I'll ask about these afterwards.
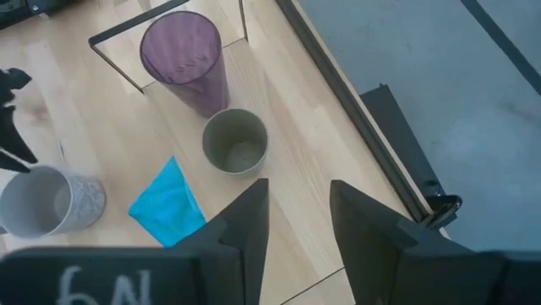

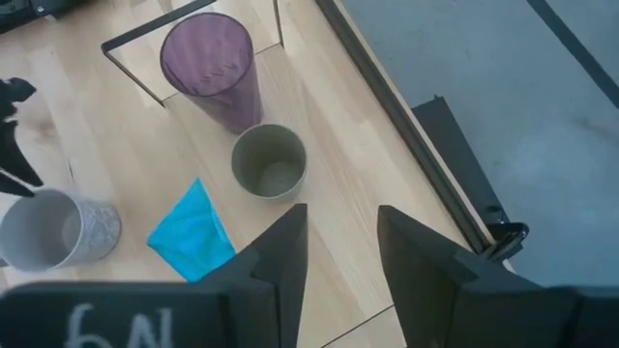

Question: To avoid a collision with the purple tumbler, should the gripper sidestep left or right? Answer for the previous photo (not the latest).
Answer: right

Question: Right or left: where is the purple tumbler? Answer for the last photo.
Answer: left

